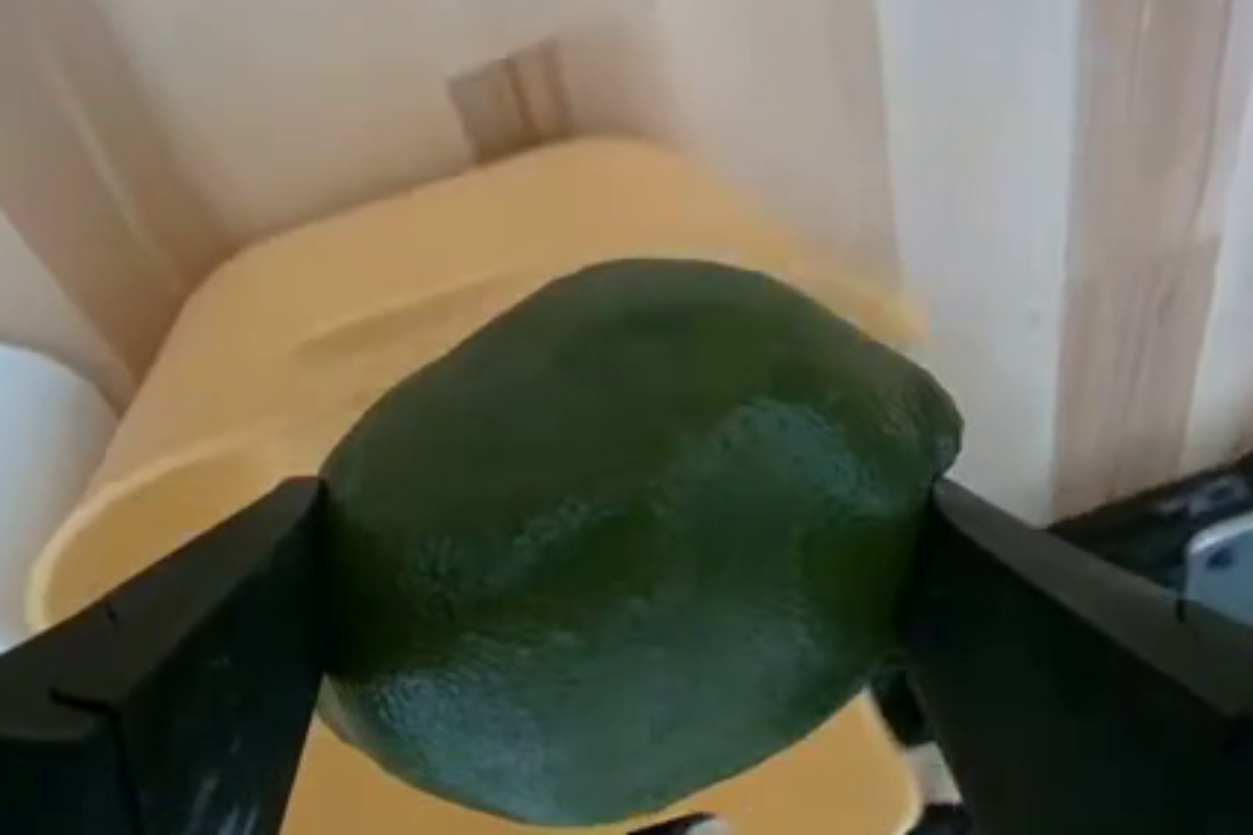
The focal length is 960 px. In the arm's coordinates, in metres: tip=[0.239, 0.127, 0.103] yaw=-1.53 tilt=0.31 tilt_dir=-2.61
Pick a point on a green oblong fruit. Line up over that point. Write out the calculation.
Green oblong fruit: pixel (633, 486)
Spot straight below the gripper: (610, 520)
Error right in the picture ≈ -0.001 m
Error up in the picture ≈ 0.018 m
Picture right, in the arm's axes = (cos(yaw), sin(yaw)) = (cos(-1.53), sin(-1.53)) = (0.041, -0.999)
Picture up, in the arm's axes = (-sin(yaw), cos(yaw)) = (0.999, 0.041)
Move = error right × picture right + error up × picture up = -0.001 × (0.041, -0.999) + 0.018 × (0.999, 0.041) = (0.018, 0.002) m
Target = tip + move = (0.239, 0.127) + (0.018, 0.002) = (0.257, 0.129) m
Length of the move = √(0.018² + 0.002²) = 0.018 m
Lined up already (within 0.02 m)? 0.018 < 0.02, so yes
